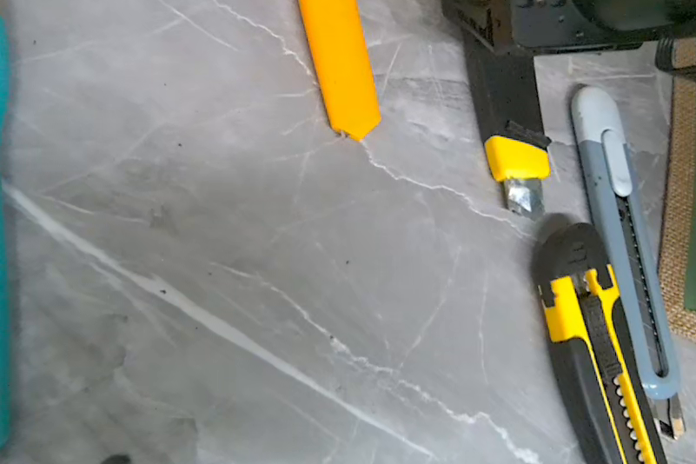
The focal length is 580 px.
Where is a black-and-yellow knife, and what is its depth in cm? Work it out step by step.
Location: (613, 421)
Opposite edges: (583, 454), (656, 433)
Span in pixels = √((656 - 583)² + (454 - 433)²) = 76 px
Physical span ≈ 3.4 cm
Distance from the camera = focal length × physical span / span in pixels = 580 × 3.4 / 76 = 25.9 cm
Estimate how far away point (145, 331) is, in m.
0.202
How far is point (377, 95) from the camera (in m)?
0.275
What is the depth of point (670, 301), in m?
0.296
